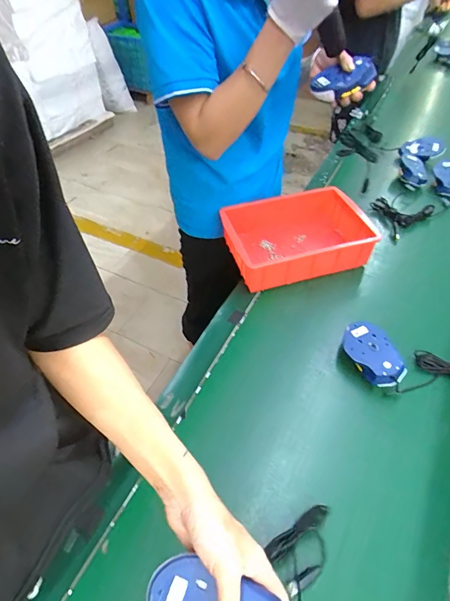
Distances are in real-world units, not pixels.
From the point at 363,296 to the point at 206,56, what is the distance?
513 millimetres

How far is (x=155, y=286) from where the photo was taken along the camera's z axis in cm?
168.5

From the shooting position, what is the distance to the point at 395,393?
58.5 centimetres

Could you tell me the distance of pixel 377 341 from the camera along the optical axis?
600mm

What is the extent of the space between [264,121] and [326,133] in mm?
1915

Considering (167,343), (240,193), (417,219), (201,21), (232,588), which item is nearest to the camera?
(232,588)

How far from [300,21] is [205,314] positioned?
64.3 cm

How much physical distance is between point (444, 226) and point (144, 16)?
76.2 cm

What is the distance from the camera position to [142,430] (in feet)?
1.142

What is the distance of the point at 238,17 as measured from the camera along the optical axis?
55.5 centimetres

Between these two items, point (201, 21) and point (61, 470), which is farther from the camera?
point (201, 21)

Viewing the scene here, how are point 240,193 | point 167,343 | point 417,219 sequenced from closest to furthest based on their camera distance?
point 240,193 → point 417,219 → point 167,343

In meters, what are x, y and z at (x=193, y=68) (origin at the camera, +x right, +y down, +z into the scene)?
(-0.050, -0.363, 0.558)

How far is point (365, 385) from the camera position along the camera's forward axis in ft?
1.979

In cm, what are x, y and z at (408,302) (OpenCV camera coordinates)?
(35.9, 0.3, 69.9)

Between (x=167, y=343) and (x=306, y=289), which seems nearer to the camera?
(x=306, y=289)

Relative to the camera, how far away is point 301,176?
235.9 cm

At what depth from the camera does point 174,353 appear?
58.74 inches

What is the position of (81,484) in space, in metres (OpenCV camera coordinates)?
(-0.157, 0.201, 0.391)

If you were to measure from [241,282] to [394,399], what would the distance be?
0.353 meters

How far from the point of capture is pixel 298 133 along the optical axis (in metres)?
2.658

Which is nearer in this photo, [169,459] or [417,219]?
[169,459]

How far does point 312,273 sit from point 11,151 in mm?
617
